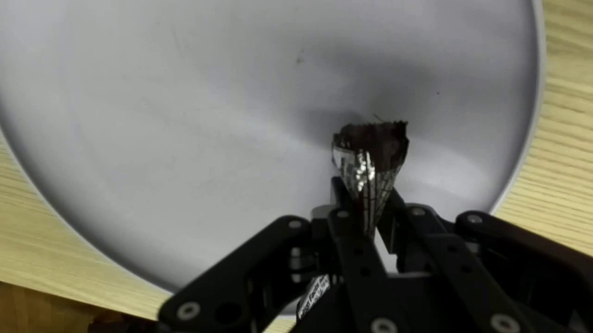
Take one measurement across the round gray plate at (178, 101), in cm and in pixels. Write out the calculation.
True span ≈ 26.5 cm
Edges: (10, 144), (525, 144)
Apparent span = 525 - 10 = 515 px
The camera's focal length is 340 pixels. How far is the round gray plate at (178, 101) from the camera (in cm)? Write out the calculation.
Depth = focal length · true span / apparent span = 340 · 26.5 / 515 = 17.5 cm
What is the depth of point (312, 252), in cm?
12.1
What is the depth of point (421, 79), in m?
0.156
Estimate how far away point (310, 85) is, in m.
0.164
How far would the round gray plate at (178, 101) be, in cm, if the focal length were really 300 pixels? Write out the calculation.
Depth = focal length · true span / apparent span = 300 · 26.5 / 515 = 15.4 cm
